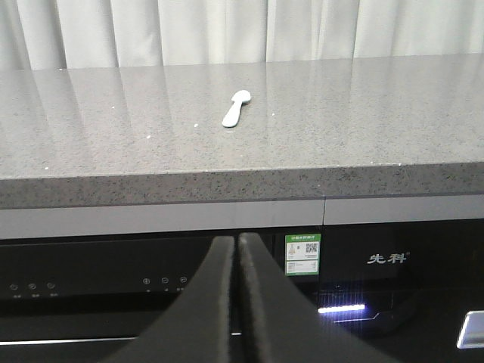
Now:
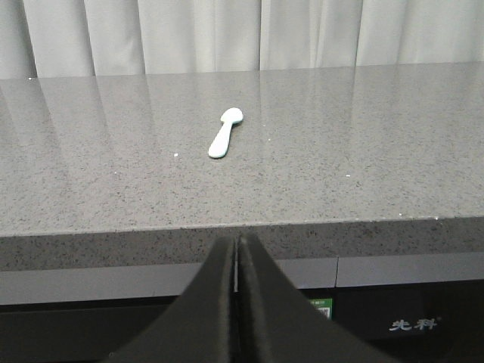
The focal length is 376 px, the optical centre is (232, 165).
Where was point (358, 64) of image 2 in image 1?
[355, 56]
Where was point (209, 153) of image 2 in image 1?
[223, 124]
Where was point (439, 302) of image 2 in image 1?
[406, 238]
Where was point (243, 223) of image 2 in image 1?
[251, 168]
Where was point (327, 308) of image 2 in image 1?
[317, 242]
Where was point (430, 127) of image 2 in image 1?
[409, 105]
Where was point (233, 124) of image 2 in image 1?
[242, 103]
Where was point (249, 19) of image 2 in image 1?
[257, 15]
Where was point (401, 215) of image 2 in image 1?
[372, 162]
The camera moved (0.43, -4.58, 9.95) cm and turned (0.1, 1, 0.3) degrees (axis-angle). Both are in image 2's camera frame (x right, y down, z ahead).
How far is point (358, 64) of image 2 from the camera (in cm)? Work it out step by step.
Same point in image 1: (355, 56)
Lens distortion: small
With the camera's turn undone = (355, 56) rotated by (-0.1, -1, -0.3) degrees = (347, 57)
Parallax in x = 347 − 358 = -11 px
Pixels from centre = 347 − 232 = 115 px
Depth = (focal length × move right − pixels from centre × move ahead) / parallax = (376 × 0.43 − 115 × 9.95) / (-11) = (161.68 − 1144.25) / (-11) = -982.57 / (-11) = 89.3 cm
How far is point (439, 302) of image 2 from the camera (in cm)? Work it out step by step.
Same point in image 1: (406, 238)
Lens distortion: small
With the camera's turn undone = (406, 238) rotated by (-0.1, -1, -0.3) degrees = (399, 237)
Parallax in y = 237 − 302 = -65 px
Pixels from centre = 237 − 165 = 72 px
Depth = (focal length × move down − pixels from centre × move ahead) / parallax = (376 × (-4.58) − 72 × 9.95) / (-65) = (-1722.08 − 716.4) / (-65) = -2438.48 / (-65) = 37.5 cm
